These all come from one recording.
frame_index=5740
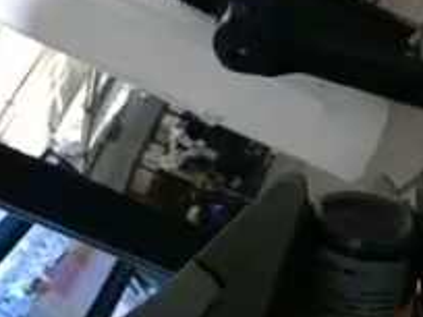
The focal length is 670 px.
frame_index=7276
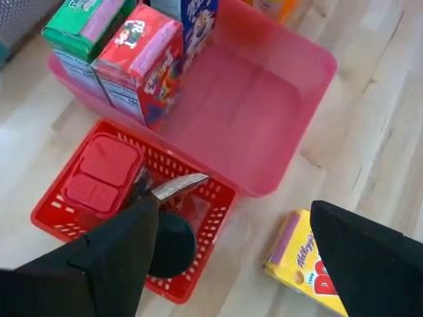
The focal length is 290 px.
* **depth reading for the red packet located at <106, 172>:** 22.9 cm
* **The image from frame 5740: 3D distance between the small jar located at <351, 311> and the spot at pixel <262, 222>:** 2.2 cm
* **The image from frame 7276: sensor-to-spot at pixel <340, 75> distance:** 38.9 cm
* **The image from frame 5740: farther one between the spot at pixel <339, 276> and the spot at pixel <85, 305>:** the spot at pixel <85, 305>
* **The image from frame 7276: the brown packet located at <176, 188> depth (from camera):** 21.9 cm
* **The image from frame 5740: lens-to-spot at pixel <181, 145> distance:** 514.6 cm
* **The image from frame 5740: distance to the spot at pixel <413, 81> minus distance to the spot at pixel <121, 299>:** -40.2 cm
